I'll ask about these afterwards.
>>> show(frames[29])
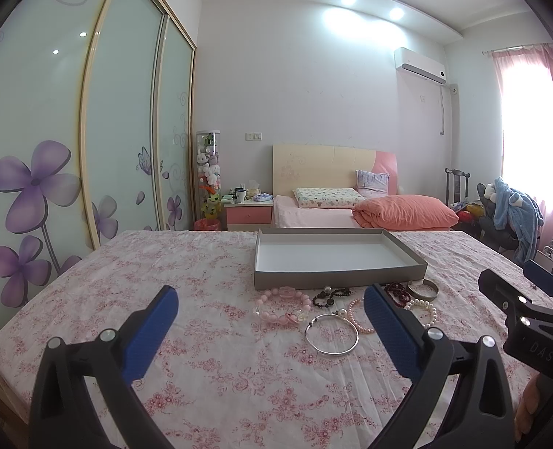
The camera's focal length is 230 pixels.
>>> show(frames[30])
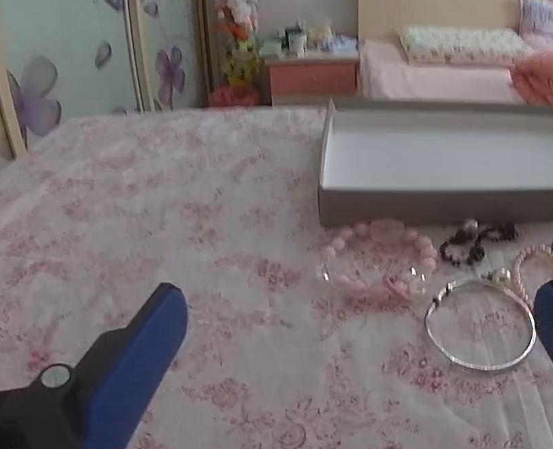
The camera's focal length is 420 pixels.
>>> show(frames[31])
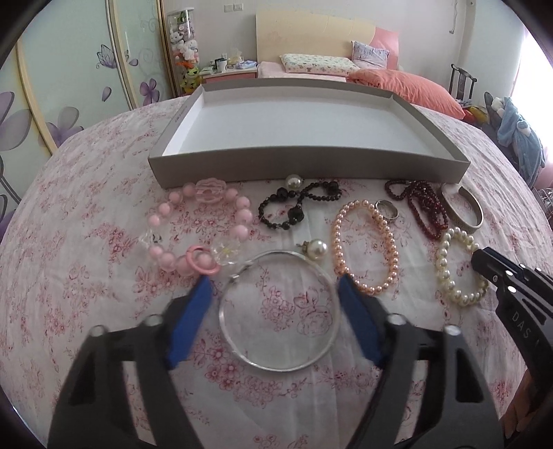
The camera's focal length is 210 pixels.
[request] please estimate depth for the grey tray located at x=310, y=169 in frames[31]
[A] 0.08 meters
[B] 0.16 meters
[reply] [B]
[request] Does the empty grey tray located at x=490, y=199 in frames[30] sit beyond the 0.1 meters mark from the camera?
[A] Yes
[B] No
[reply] [A]
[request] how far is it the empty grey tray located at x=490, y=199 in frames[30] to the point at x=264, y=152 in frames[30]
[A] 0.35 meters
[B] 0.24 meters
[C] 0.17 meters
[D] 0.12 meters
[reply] [B]
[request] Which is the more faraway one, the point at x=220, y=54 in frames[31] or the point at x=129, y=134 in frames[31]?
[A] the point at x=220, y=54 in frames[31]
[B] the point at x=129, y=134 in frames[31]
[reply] [A]
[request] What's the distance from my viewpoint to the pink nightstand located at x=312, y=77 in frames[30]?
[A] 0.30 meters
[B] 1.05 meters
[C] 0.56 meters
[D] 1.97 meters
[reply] [D]
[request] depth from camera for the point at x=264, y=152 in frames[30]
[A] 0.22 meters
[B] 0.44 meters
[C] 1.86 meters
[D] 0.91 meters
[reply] [B]
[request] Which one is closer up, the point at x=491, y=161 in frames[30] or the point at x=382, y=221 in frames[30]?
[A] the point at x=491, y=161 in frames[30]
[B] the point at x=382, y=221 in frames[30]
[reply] [B]
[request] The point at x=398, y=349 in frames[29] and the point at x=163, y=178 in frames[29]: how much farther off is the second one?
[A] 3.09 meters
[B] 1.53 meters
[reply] [B]
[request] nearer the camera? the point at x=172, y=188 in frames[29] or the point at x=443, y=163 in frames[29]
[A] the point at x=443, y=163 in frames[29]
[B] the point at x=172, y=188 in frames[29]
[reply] [B]
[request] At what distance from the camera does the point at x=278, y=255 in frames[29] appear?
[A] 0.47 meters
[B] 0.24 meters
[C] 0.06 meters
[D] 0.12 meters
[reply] [A]
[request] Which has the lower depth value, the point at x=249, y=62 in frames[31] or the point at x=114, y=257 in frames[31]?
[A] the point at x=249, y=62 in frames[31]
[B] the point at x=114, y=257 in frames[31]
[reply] [B]
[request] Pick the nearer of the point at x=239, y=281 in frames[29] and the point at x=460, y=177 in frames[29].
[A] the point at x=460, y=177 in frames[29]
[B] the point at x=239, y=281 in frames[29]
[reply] [B]
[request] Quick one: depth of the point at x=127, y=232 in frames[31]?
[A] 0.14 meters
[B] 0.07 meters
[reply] [A]
